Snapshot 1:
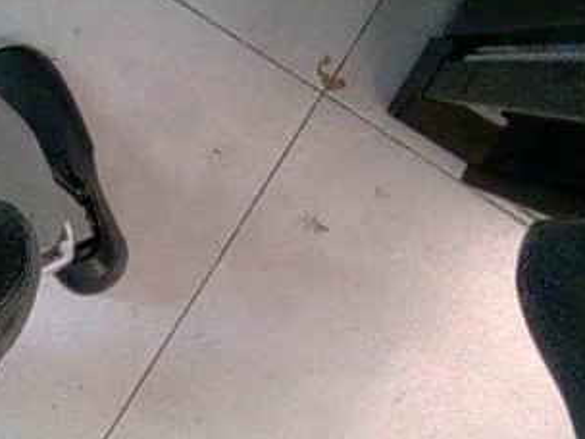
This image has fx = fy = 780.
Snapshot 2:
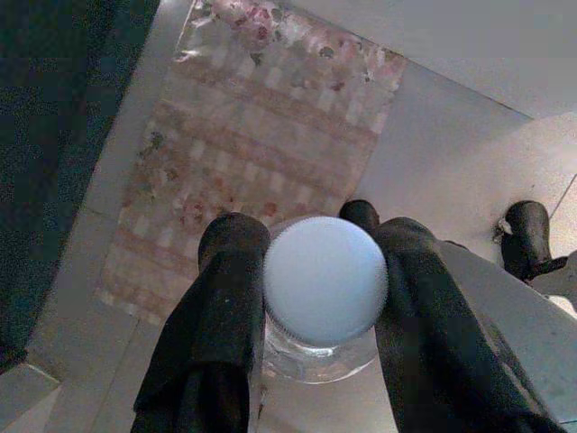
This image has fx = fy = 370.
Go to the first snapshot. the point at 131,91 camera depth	59 cm
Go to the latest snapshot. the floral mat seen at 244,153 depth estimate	66 cm
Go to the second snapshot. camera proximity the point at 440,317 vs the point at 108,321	The point at 440,317
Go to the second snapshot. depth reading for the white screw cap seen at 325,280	8 cm
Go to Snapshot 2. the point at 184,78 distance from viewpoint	65 cm
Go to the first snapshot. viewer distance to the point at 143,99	59 cm
